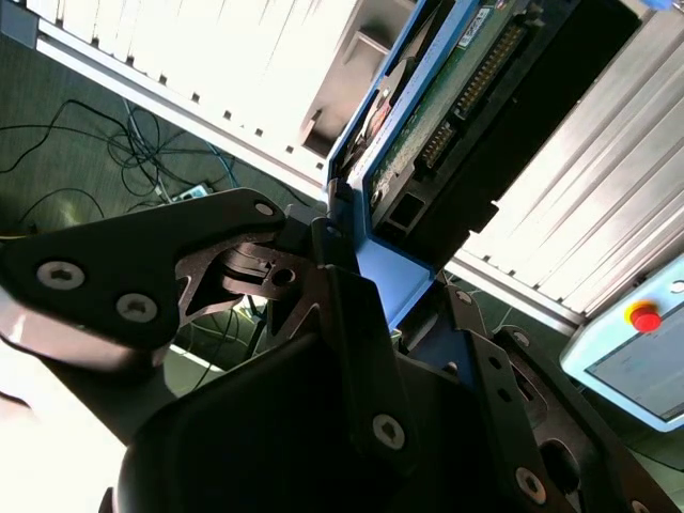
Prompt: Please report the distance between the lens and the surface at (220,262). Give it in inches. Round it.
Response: 4 inches

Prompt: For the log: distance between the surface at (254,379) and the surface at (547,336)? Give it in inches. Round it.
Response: 70 inches

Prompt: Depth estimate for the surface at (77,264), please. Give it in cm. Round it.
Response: 7 centimetres

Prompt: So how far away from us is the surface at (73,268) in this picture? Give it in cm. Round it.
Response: 7 centimetres

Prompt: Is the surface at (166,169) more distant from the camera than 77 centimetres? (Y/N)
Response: Y

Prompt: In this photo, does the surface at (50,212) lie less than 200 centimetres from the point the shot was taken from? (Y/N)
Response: Y

